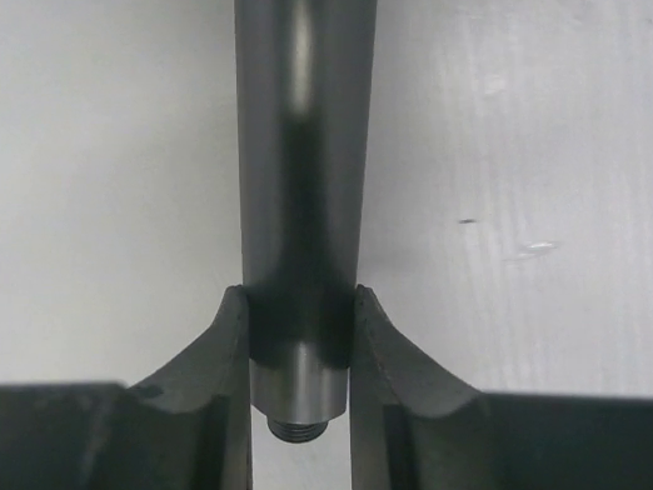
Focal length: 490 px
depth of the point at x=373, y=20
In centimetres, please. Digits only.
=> 11.2
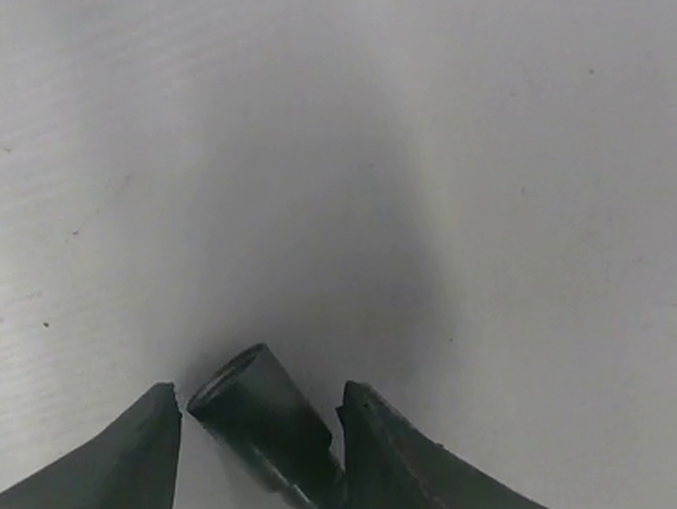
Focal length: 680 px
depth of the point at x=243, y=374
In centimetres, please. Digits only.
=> 13.5
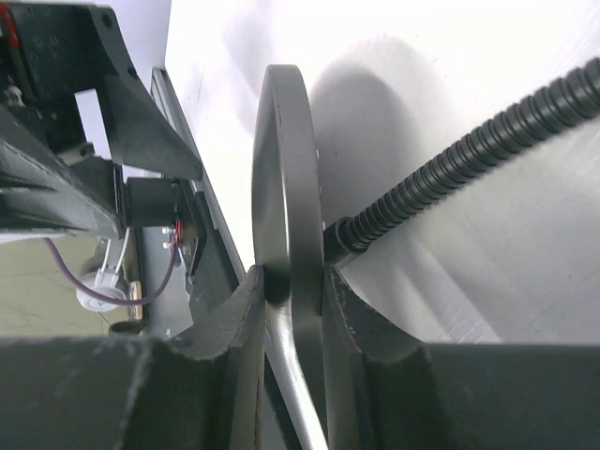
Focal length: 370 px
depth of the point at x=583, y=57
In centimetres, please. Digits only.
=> 9.8
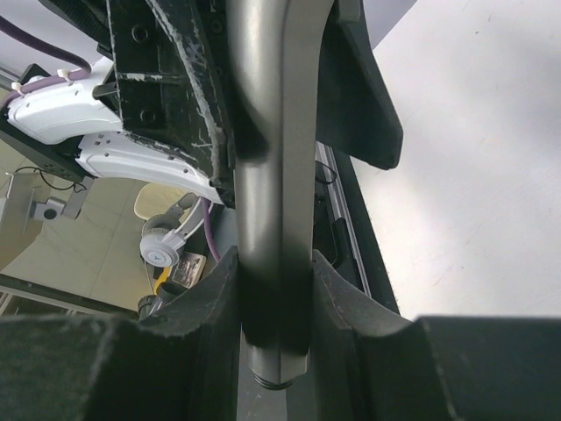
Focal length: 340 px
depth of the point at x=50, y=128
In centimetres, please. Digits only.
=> 37.2
